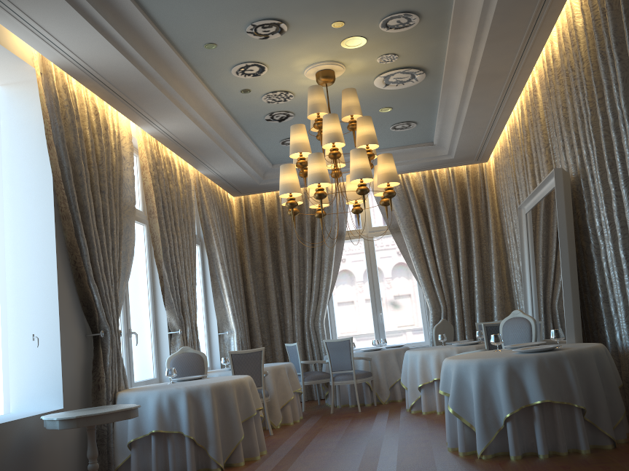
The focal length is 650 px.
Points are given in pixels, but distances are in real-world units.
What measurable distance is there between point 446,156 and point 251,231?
13.3 ft

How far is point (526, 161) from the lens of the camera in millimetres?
9274

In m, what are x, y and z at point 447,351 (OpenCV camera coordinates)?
(1.76, 1.54, 8.51)

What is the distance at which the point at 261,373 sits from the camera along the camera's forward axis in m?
8.33

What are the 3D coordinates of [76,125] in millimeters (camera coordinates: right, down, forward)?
(-2467, -1139, 6709)

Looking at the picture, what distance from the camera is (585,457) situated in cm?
512

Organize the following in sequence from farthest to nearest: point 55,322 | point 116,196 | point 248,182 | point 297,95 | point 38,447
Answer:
point 248,182 > point 297,95 > point 116,196 > point 55,322 > point 38,447

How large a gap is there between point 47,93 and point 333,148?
299 cm

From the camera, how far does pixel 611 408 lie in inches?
218

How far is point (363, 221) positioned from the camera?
12.8m

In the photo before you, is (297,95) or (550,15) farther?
(297,95)

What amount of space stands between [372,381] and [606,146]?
5.56m

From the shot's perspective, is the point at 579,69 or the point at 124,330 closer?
the point at 579,69

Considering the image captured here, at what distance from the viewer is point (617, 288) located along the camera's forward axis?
5935 millimetres

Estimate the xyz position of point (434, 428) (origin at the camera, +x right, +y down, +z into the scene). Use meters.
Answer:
(1.36, 2.20, 7.34)

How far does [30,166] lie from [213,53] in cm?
223

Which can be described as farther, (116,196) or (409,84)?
(409,84)

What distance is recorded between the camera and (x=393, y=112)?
31.4ft

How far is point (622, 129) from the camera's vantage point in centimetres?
541

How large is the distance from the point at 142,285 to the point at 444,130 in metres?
5.35

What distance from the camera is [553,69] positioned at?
7.36 metres

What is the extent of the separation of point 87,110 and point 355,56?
10.1 feet

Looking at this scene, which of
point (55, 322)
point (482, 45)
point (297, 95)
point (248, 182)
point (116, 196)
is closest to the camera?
point (55, 322)
